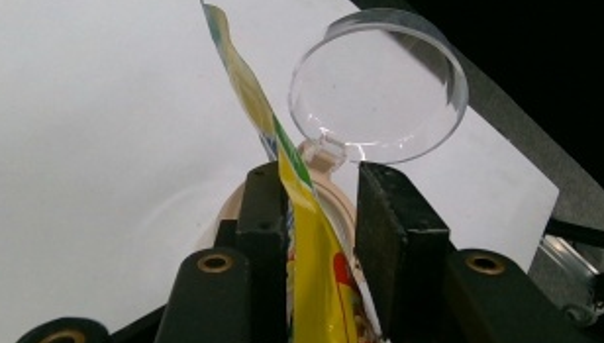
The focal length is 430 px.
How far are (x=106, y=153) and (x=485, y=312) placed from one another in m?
0.277

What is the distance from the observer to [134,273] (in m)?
0.262

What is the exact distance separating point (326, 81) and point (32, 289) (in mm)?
206

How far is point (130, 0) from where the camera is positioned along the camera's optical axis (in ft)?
1.120

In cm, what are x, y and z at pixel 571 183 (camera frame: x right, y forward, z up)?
(88.7, 144.4, -4.0)

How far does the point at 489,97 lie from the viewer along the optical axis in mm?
1322

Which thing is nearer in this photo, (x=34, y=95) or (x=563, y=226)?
(x=34, y=95)

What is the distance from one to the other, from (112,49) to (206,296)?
1.007 feet

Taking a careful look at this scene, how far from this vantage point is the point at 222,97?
1.114 ft

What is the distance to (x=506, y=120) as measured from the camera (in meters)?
1.357

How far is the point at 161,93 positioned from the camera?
1.051 feet

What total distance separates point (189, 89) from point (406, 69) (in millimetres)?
194

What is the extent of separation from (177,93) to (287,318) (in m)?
0.277

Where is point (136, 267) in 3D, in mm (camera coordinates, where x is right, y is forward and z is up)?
(-107, 264, -62)

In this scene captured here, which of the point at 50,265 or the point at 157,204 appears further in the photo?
the point at 157,204

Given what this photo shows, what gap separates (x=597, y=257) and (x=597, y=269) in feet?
0.125

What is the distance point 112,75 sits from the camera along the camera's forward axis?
1.018 ft

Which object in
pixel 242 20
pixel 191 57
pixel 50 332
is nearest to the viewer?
pixel 50 332

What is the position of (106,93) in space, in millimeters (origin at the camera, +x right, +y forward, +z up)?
(-142, 303, 57)

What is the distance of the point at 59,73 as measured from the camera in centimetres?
29.5

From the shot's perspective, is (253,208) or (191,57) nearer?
(253,208)

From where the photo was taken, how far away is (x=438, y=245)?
0.078 m

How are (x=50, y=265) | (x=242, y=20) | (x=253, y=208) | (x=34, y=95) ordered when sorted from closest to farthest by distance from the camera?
(x=253, y=208) → (x=50, y=265) → (x=34, y=95) → (x=242, y=20)
